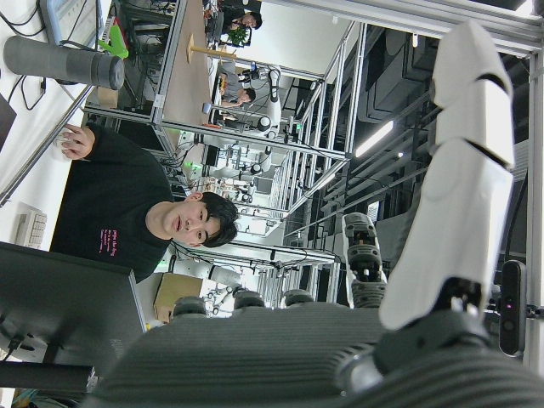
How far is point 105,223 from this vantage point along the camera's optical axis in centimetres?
133.5

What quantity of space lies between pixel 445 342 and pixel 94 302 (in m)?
0.584

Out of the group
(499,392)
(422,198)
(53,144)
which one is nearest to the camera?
(499,392)

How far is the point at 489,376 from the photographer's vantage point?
0.085m

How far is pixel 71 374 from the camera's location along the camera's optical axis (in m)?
0.652

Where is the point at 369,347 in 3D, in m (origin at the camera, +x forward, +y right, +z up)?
(0.114, 0.028, -0.040)

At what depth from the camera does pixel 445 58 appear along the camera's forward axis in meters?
0.132

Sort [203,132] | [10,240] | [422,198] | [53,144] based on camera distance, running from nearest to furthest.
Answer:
[422,198], [10,240], [53,144], [203,132]

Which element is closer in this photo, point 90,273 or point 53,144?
point 90,273

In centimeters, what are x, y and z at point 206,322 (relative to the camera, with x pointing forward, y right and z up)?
(12.3, -2.1, -3.6)

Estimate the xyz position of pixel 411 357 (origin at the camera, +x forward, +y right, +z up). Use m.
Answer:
(0.096, 0.034, -0.037)

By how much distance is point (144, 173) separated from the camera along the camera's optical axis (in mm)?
1411

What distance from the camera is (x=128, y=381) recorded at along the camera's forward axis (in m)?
0.100

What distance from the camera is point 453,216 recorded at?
0.104 metres

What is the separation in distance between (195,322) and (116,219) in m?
1.324

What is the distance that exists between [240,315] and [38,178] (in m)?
1.130

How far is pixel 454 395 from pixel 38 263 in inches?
21.99

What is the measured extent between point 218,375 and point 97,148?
1361 mm

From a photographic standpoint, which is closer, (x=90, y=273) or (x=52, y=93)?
(x=90, y=273)

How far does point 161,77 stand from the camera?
2378 millimetres

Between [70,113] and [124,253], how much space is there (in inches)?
20.36

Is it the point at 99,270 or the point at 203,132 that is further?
the point at 203,132

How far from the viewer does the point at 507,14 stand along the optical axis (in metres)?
0.660
